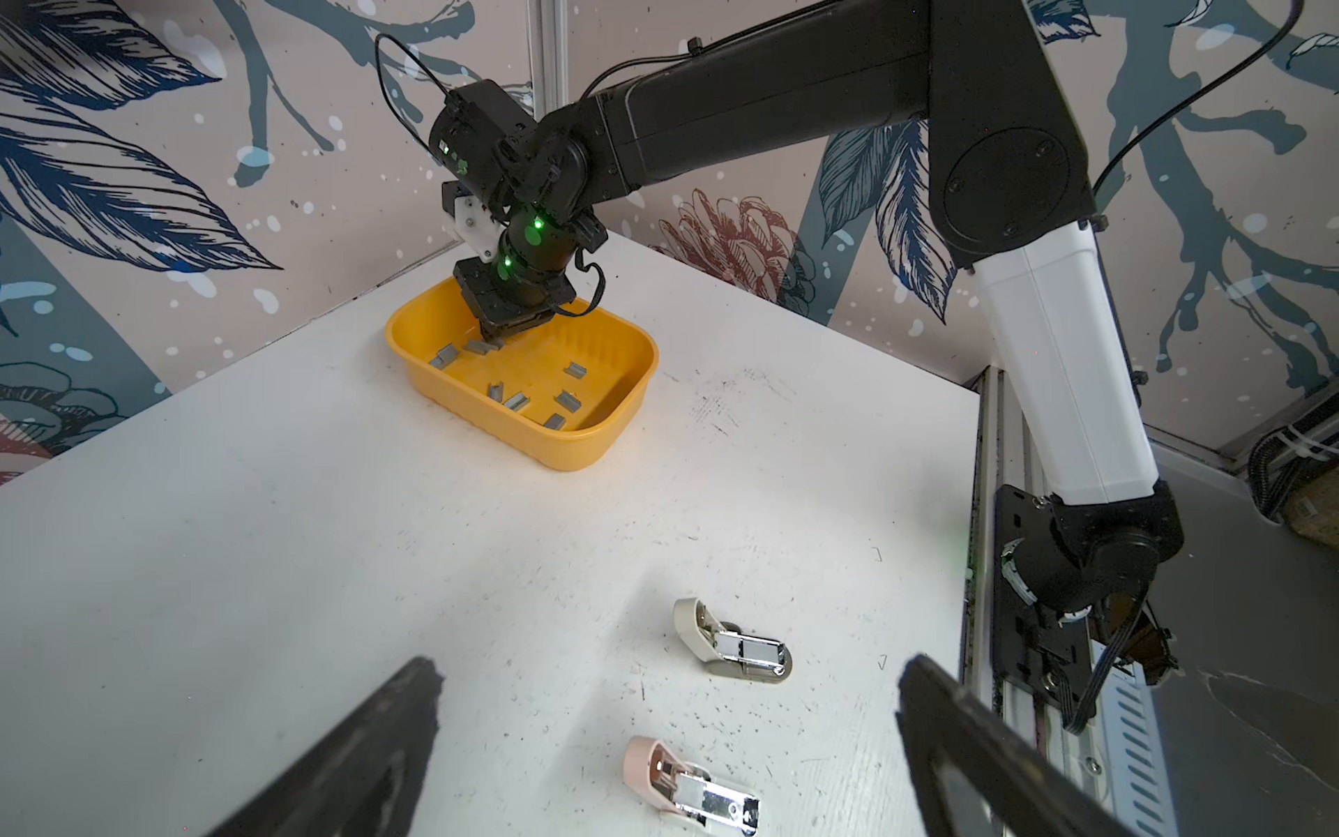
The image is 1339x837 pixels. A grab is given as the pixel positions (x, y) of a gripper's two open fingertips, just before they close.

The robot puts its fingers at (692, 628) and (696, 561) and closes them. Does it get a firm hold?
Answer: No

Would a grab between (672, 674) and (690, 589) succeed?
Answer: Yes

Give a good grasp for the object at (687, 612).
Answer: [[729, 615], [729, 687]]

